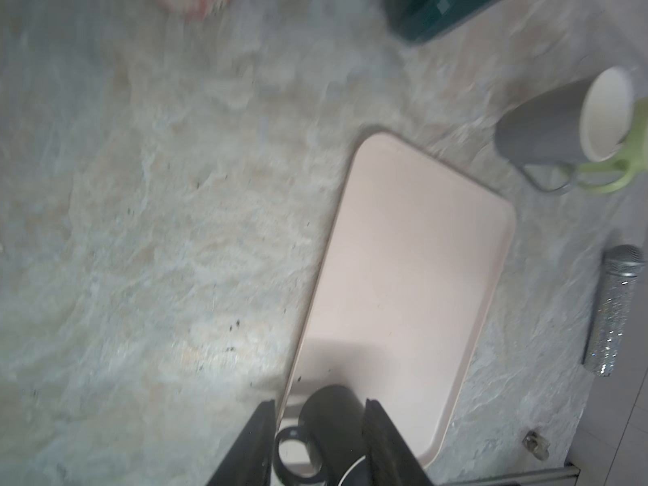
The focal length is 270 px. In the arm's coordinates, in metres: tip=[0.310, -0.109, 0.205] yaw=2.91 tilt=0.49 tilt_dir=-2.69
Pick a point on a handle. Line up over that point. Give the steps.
Handle: at (297, 432)
Going straight down, the gripper lands at: (242, 280)
Offset right in the image ~ 0.051 m
Offset up in the image ~ -0.163 m
Image right, in the arm's axes = (cos(yaw), sin(yaw)) = (cos(2.91), sin(2.91)) = (-0.973, 0.230)
Image up, in the arm's axes = (-sin(yaw), cos(yaw)) = (-0.230, -0.973)
Move = offset right * image right + offset up * image up = 0.051 * (-0.973, 0.230) + (-0.163) * (-0.230, -0.973) = (-0.012, 0.170) m
Goal = tip + move = (0.310, -0.109) + (-0.012, 0.170) = (0.298, 0.061) m
Length of the move = sqrt((-0.012)**2 + 0.170**2) = 0.170 m
Lined up to begin with (within 0.02 m)? 0.170 >= 0.02, so no
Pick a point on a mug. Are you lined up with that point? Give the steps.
Mug: at (329, 429)
Going straight down, the gripper lands at: (242, 280)
Offset right in the image ~ 0.074 m
Offset up in the image ~ -0.140 m
Image right, in the arm's axes = (cos(yaw), sin(yaw)) = (cos(2.91), sin(2.91)) = (-0.973, 0.230)
Image up, in the arm's axes = (-sin(yaw), cos(yaw)) = (-0.230, -0.973)
Move = offset right * image right + offset up * image up = 0.074 * (-0.973, 0.230) + (-0.140) * (-0.230, -0.973) = (-0.040, 0.153) m
Goal = tip + move = (0.310, -0.109) + (-0.040, 0.153) = (0.270, 0.044) m
Length of the move = sqrt((-0.040)**2 + 0.153**2) = 0.158 m
Lined up (within 0.02 m)? 0.158 >= 0.02, so no
